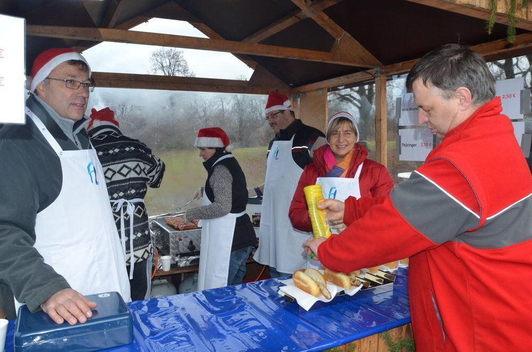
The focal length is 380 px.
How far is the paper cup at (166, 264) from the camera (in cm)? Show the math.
Edges: (165, 255), (165, 271)
Real size ≈ 15.6 cm
Size in the image = 271 - 255 = 16 px
Distance from the camera = focal length * real size / size in the image = 380 * 15.6 / 16 = 370.5 cm
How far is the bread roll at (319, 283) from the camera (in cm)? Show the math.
Edges: (308, 268), (331, 298)
Real size ≈ 18.2 cm
Size in the image = sqrt((331 - 308)^2 + (298 - 268)^2) = 38 px
Distance from the camera = focal length * real size / size in the image = 380 * 18.2 / 38 = 182.0 cm
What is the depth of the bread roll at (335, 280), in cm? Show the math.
Edges: (323, 273), (351, 285)
Real size ≈ 14.8 cm
Size in the image = sqrt((351 - 323)^2 + (285 - 273)^2) = 30 px
Distance from the camera = focal length * real size / size in the image = 380 * 14.8 / 30 = 187.5 cm
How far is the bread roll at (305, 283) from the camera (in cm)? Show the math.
Edges: (294, 272), (319, 296)
Real size ≈ 16.4 cm
Size in the image = sqrt((319 - 294)^2 + (296 - 272)^2) = 35 px
Distance from the camera = focal length * real size / size in the image = 380 * 16.4 / 35 = 178.1 cm
